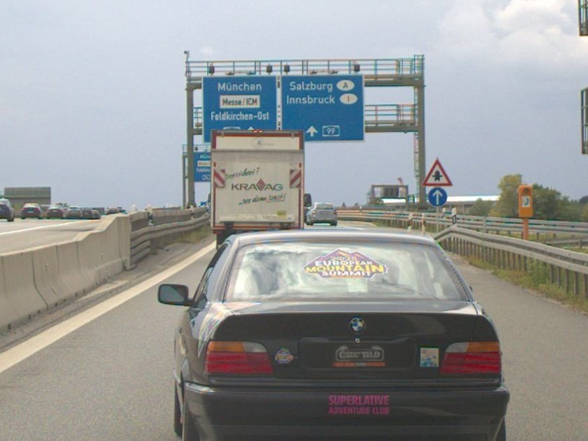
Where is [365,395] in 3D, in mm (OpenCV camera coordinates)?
(334, 811, 11012)

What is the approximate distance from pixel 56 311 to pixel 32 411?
1300cm

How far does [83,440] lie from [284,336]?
4.08m

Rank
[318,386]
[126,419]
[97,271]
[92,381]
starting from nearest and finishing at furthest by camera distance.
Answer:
[318,386]
[126,419]
[92,381]
[97,271]

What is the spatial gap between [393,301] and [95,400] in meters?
4.82

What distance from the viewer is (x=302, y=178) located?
54.7 metres

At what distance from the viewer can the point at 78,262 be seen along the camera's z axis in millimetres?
34899

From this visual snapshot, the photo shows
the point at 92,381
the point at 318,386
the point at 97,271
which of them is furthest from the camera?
the point at 97,271

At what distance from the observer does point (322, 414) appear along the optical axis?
35.7ft

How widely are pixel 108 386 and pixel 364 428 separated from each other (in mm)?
8531

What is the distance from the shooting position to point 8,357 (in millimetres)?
22441

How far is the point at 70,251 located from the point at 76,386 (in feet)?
48.2

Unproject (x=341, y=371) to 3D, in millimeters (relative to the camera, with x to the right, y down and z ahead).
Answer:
(212, 675, 10599)

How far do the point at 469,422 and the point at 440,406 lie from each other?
0.26 metres

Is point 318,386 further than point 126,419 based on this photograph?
No

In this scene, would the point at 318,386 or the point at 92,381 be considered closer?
the point at 318,386

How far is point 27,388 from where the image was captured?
62.1 ft

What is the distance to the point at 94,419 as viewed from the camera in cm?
1640

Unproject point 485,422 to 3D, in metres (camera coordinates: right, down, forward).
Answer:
(0.89, 0.93, 10.93)

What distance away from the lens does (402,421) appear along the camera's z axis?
10968 millimetres

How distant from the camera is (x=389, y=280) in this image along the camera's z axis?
1163 cm

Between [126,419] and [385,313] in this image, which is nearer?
[385,313]

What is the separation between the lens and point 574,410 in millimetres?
17319
